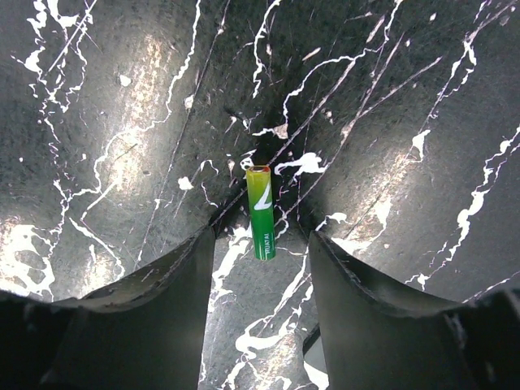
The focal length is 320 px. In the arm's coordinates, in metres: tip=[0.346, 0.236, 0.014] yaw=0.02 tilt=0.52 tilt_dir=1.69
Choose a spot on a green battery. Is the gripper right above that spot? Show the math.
Green battery: at (259, 203)
Spot straight below the gripper: (259, 239)
Error right in the image ~ 0.000 m
Error up in the image ~ 0.021 m
Image right, in the arm's axes = (cos(yaw), sin(yaw)) = (cos(0.02), sin(0.02)) = (1.000, 0.020)
Image up, in the arm's axes = (-sin(yaw), cos(yaw)) = (-0.020, 1.000)
Move = error right * image right + error up * image up = 0.000 * (1.000, 0.020) + 0.021 * (-0.020, 1.000) = (0.000, 0.021) m
Target = tip + move = (0.346, 0.236) + (0.000, 0.021) = (0.346, 0.257) m
Length of the move = sqrt(0.000**2 + 0.021**2) = 0.021 m
Lined up (within 0.02 m)? 0.021 >= 0.02, so no
